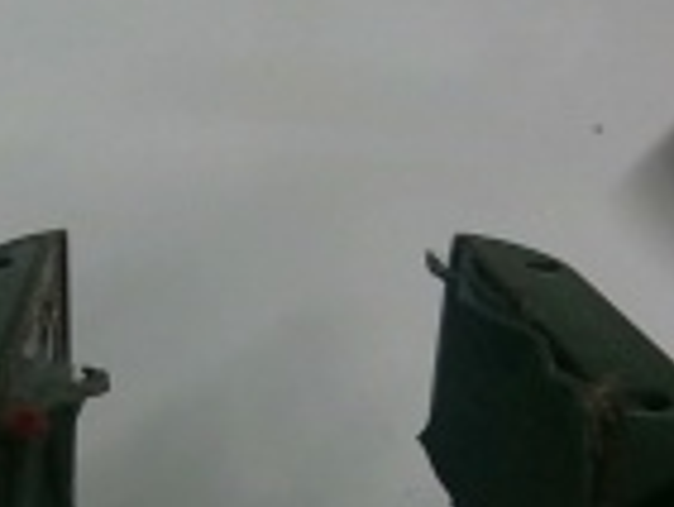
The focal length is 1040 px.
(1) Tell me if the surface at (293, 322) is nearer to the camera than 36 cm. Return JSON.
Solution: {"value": true}
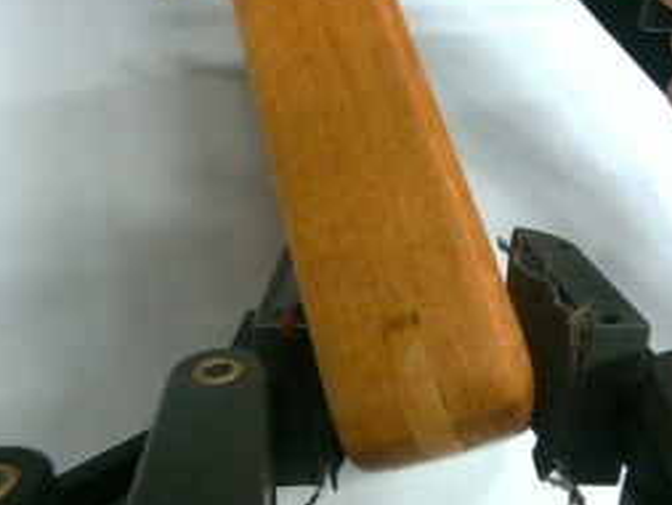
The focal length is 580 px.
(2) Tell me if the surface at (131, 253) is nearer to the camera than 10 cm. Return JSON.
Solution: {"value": false}
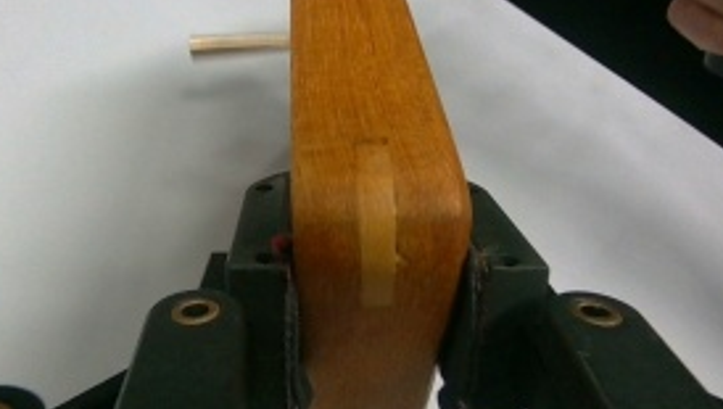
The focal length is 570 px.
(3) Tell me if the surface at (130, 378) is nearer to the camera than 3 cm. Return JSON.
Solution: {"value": false}
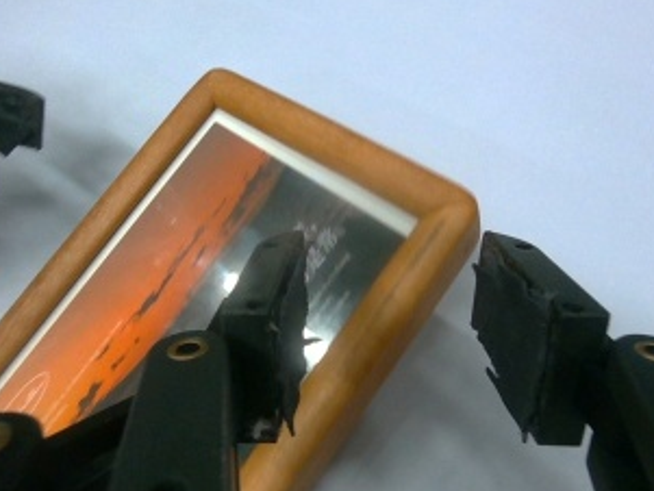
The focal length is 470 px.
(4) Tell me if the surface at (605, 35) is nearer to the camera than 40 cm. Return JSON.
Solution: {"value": true}
